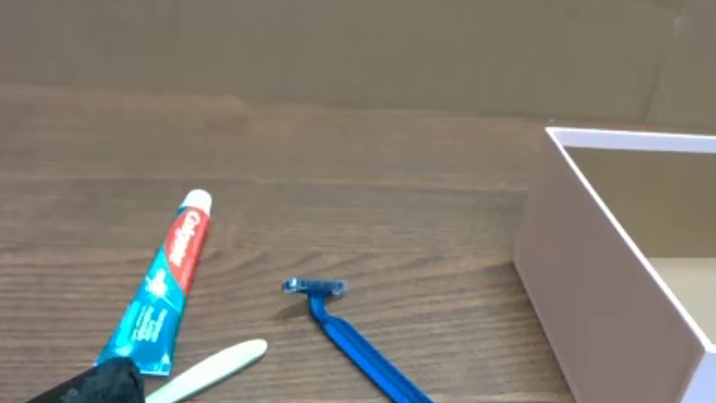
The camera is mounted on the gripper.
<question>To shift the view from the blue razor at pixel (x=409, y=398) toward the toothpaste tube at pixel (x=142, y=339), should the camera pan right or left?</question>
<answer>left</answer>
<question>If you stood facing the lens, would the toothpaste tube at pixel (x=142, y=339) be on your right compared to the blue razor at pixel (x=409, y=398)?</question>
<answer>yes</answer>
